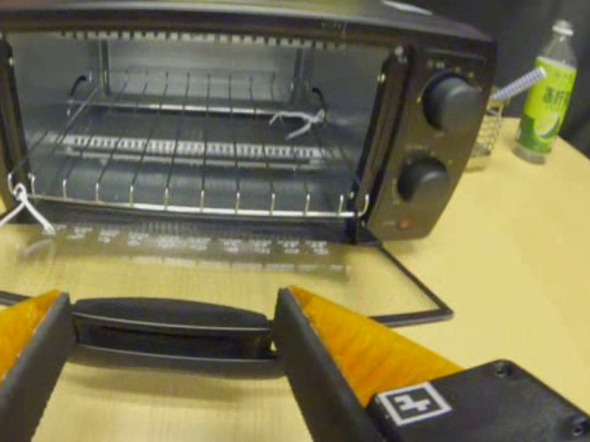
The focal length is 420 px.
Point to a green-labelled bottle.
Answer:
(547, 97)

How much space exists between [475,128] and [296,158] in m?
0.144

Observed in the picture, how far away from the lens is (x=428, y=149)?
25.0cm

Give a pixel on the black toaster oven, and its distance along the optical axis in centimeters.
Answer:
[234, 102], 41.6 centimeters

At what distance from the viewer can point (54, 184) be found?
0.263 meters

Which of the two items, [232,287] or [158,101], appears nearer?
[232,287]

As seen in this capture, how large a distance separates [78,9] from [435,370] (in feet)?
0.764

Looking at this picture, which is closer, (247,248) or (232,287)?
(232,287)

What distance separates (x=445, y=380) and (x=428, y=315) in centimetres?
18.8

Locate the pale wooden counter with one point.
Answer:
(569, 272)

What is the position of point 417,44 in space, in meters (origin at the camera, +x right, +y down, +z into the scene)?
(0.072, -0.104, 0.206)

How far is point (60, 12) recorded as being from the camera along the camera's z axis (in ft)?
0.549

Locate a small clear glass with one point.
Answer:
[487, 129]

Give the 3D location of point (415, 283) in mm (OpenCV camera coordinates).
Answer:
(87, 52, 290)

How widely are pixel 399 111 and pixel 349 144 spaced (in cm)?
6.6

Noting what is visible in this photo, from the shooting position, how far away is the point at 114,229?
0.948 feet

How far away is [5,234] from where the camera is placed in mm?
263

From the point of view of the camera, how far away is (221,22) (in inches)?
7.36

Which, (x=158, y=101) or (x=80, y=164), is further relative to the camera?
(x=158, y=101)

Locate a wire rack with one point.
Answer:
[189,162]

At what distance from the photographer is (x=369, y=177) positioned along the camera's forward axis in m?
0.268

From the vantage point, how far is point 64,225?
283 millimetres
